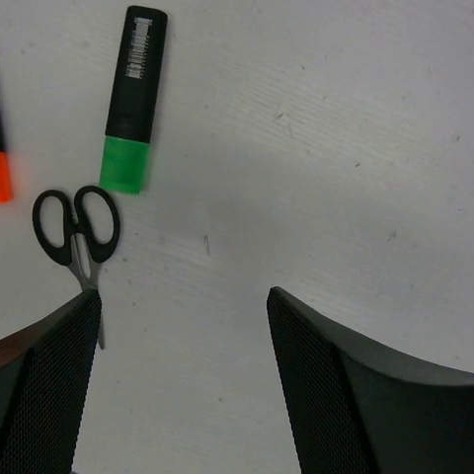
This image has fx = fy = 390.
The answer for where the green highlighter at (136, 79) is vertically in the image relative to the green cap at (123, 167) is up.
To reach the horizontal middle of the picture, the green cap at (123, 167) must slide right.
